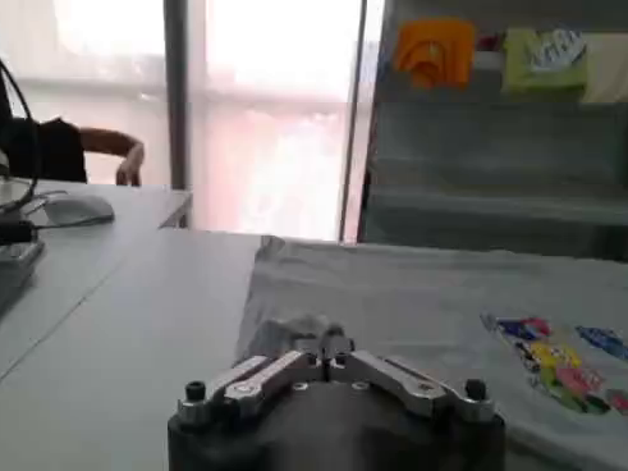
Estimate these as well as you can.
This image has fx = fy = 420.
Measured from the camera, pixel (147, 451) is 0.3 m away.
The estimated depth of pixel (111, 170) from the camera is 1.8 m.
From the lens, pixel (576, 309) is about 0.5 m away.
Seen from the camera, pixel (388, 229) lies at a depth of 1.5 m.
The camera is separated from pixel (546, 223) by 1.5 m.
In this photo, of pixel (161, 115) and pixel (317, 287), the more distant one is pixel (161, 115).
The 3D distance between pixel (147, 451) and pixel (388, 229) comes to 1.3 m.
